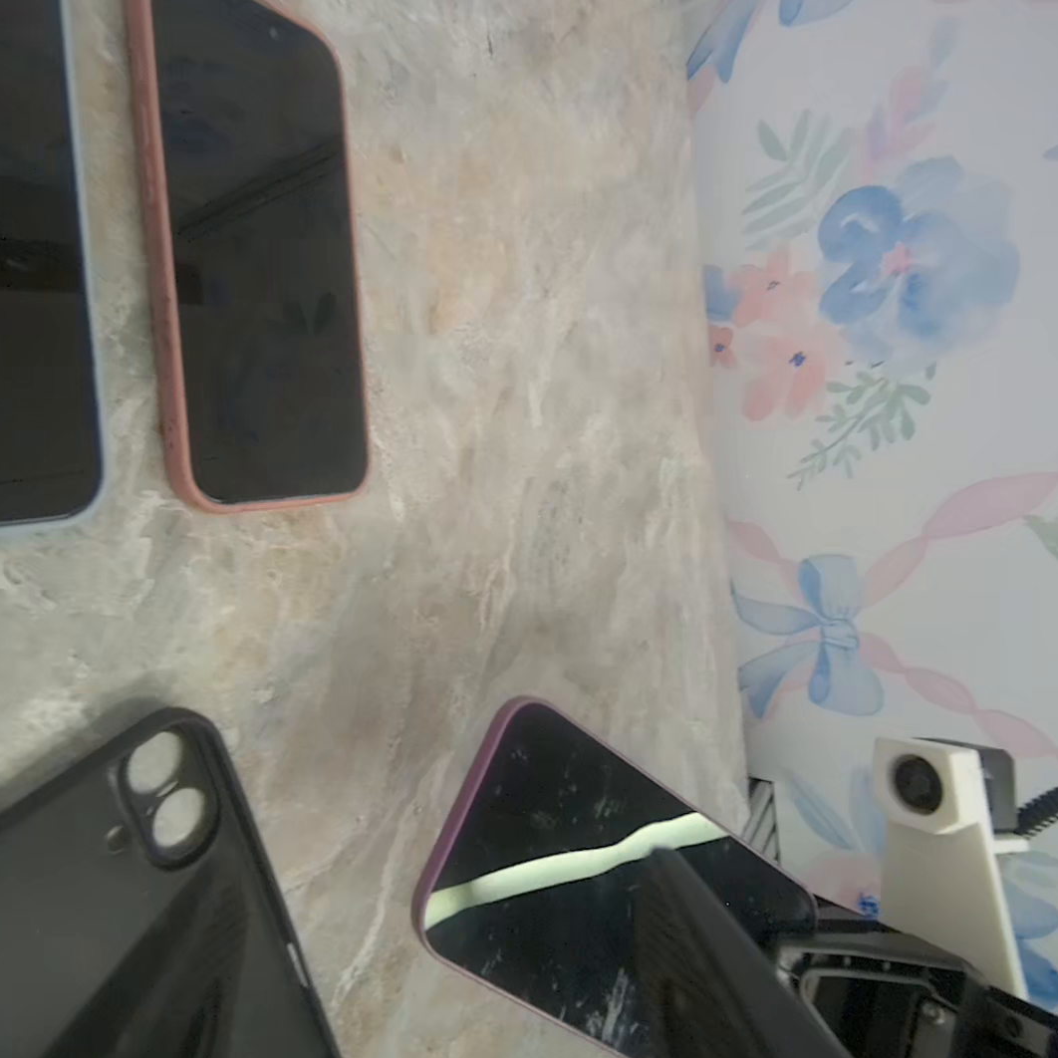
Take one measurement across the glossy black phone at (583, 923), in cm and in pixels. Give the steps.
True span ≈ 7.3 cm
Edge pixels: (526, 1004), (675, 794)
Span in the image = √((675 − 526)² + (1004 − 794)²) = 257 px
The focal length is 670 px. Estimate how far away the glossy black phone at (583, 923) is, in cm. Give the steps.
Depth = focal length × true span / span in the image = 670 × 7.3 / 257 = 19.0 cm
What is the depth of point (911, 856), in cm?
27.3
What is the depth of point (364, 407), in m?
0.240
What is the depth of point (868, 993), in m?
0.234
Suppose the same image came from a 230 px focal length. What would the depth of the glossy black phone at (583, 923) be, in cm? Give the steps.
Depth = focal length × true span / span in the image = 230 × 7.3 / 257 = 6.5 cm
